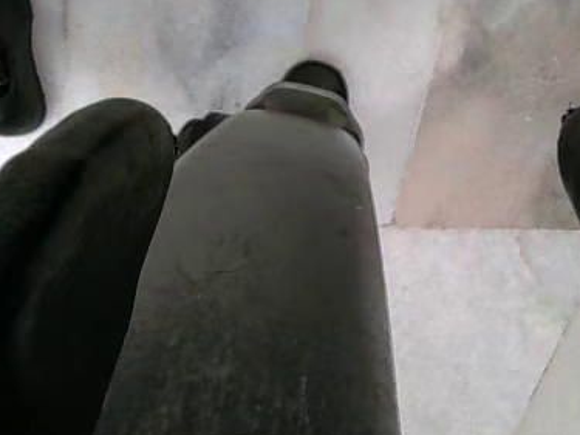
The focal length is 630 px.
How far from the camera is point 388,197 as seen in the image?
0.597 m

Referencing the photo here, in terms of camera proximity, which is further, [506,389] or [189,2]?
[506,389]

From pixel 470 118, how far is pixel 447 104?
1.03 inches

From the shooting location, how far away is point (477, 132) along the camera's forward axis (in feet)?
1.867

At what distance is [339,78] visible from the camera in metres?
0.545

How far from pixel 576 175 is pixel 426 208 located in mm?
515

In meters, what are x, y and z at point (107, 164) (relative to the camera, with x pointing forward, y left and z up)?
(0.080, 0.023, 0.007)

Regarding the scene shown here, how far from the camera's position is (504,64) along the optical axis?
1.787ft

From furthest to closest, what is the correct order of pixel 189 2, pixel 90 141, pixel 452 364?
pixel 452 364, pixel 189 2, pixel 90 141

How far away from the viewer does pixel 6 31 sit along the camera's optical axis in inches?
20.84

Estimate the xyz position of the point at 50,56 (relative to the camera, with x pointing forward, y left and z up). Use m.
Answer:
(0.562, 0.209, 0.142)

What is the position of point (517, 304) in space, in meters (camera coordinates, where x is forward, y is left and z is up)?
(0.638, -0.237, -0.090)

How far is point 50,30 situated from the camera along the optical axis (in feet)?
1.816

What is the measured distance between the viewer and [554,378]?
67.1 cm

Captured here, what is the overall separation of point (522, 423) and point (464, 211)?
0.886 ft

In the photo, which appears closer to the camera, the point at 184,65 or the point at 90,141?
the point at 90,141

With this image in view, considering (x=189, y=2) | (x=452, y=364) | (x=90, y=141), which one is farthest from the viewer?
(x=452, y=364)

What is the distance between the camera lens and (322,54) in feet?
1.795

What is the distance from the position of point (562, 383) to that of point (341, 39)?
1.455 ft

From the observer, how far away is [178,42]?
55.0 cm

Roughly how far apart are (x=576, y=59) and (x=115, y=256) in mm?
561

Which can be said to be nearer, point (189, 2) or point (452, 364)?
point (189, 2)

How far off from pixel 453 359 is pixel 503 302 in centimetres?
8.2
